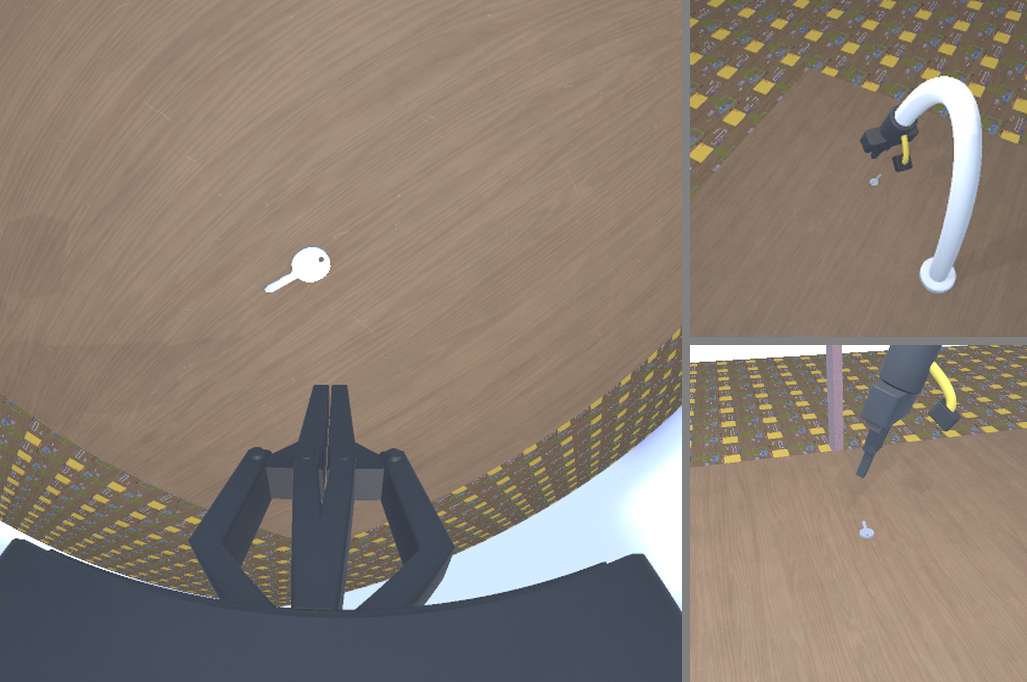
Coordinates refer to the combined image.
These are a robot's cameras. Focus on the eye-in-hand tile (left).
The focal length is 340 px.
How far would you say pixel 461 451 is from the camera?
423 millimetres

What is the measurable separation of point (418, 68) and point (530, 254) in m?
0.172

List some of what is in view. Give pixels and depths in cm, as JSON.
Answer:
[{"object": "key", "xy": [304, 267], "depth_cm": 22.7}]

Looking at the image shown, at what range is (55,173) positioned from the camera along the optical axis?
5.96 inches

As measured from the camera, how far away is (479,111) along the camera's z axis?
6.97 inches

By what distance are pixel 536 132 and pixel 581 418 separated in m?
2.553

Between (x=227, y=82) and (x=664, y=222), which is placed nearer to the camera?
(x=227, y=82)

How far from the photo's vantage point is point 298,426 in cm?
33.4

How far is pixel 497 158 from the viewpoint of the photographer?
199mm

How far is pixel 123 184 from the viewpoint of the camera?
0.561ft

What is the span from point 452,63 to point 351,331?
0.210m

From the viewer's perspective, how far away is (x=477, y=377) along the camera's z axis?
334 millimetres

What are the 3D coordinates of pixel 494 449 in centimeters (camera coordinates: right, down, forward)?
(22.1, 15.4, 44.0)

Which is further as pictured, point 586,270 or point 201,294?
point 586,270

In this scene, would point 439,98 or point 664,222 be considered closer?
point 439,98

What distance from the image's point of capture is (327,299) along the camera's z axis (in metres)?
0.250

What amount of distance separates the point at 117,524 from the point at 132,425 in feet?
8.638

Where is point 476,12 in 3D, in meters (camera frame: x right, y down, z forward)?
(0.085, -0.207, 0.132)
